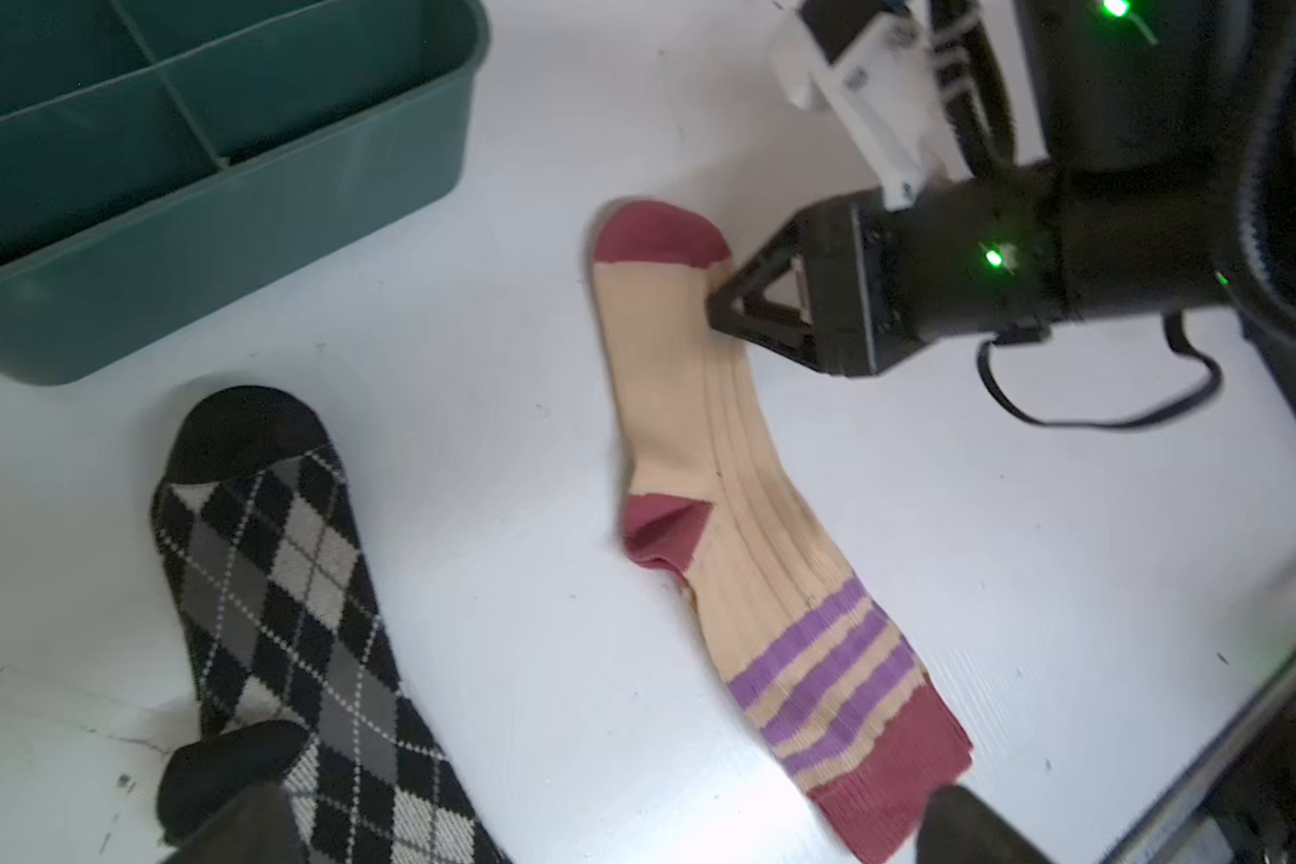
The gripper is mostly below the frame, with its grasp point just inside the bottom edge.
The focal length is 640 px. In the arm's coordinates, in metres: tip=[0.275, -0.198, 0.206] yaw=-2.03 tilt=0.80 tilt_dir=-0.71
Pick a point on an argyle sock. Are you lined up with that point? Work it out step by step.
Argyle sock: pixel (332, 641)
Spot straight below the gripper: (495, 726)
Offset right in the picture ≈ -0.067 m
Offset up in the picture ≈ 0.032 m
Picture right, in the arm's axes = (cos(yaw), sin(yaw)) = (cos(-2.03), sin(-2.03)) = (-0.443, -0.896)
Picture up, in the arm's axes = (-sin(yaw), cos(yaw)) = (0.896, -0.443)
Move = offset right · picture right + offset up · picture up = -0.067 · (-0.443, -0.896) + 0.032 · (0.896, -0.443) = (0.058, 0.046) m
Target = tip + move = (0.275, -0.198) + (0.058, 0.046) = (0.333, -0.152) m
Distance to move = √(0.058² + 0.046²) = 0.074 m
Lined up (within 0.02 m)? 0.074 ≥ 0.02, so no
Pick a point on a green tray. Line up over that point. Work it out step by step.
Green tray: pixel (194, 284)
Spot straight below the gripper: (495, 726)
Offset right in the picture ≈ -0.131 m
Offset up in the picture ≈ 0.162 m
Picture right, in the arm's axes = (cos(yaw), sin(yaw)) = (cos(-2.03), sin(-2.03)) = (-0.443, -0.896)
Picture up, in the arm's axes = (-sin(yaw), cos(yaw)) = (0.896, -0.443)
Move = offset right · picture right + offset up · picture up = -0.131 · (-0.443, -0.896) + 0.162 · (0.896, -0.443) = (0.203, 0.046) m
Target = tip + move = (0.275, -0.198) + (0.203, 0.046) = (0.478, -0.152) m
Distance to move = √(0.203² + 0.046²) = 0.208 m
Lined up before the move (within 0.02 m)? 0.208 ≥ 0.02, so no
